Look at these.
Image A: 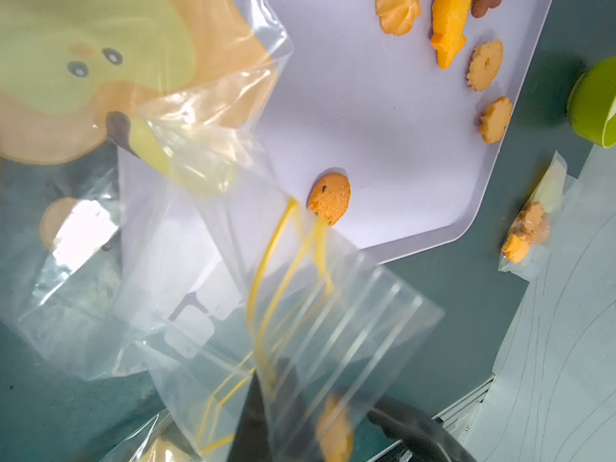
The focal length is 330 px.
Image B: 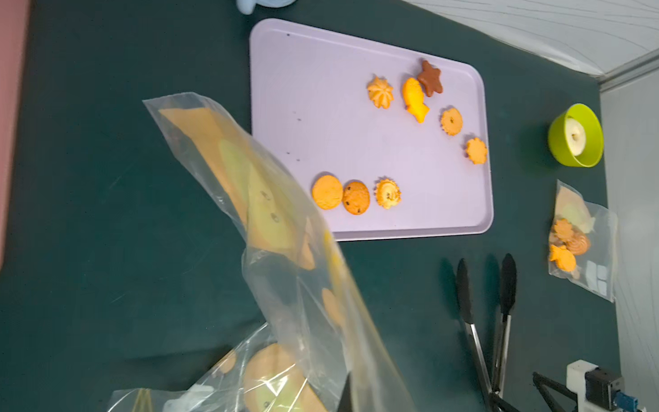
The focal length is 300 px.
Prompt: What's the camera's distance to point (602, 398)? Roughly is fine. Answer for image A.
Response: 0.69 m, roughly.

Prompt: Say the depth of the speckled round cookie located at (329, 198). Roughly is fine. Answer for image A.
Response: It's 0.26 m away.

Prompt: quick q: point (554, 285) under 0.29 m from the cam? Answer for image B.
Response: Nope

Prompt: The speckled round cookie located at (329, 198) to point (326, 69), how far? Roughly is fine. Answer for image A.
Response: That's roughly 0.09 m.

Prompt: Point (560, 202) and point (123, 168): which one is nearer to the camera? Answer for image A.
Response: Point (123, 168) is the nearer one.

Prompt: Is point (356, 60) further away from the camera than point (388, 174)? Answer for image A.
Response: Nope

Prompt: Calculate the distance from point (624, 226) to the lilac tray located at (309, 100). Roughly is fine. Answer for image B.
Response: Around 0.73 m.

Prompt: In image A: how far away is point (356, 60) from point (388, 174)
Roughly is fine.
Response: ~0.10 m

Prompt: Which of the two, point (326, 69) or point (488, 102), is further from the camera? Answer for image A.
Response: Point (488, 102) is more distant.

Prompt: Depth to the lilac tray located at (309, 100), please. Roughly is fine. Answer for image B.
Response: That's 0.42 m.

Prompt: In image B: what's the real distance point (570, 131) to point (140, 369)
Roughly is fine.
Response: About 0.74 m.

